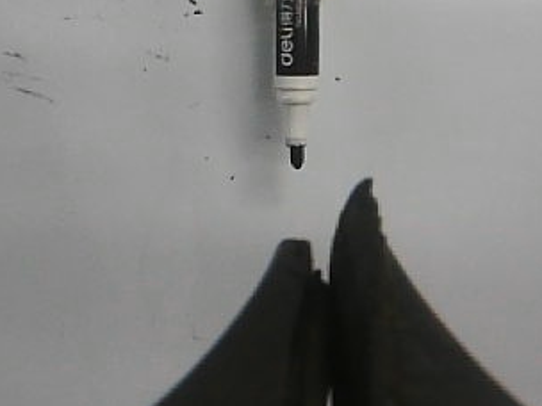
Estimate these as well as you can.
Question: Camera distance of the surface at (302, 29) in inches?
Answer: 10.6 in.

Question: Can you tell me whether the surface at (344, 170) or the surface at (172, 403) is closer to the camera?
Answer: The surface at (172, 403).

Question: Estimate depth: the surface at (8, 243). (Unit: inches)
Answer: 12.2 in.

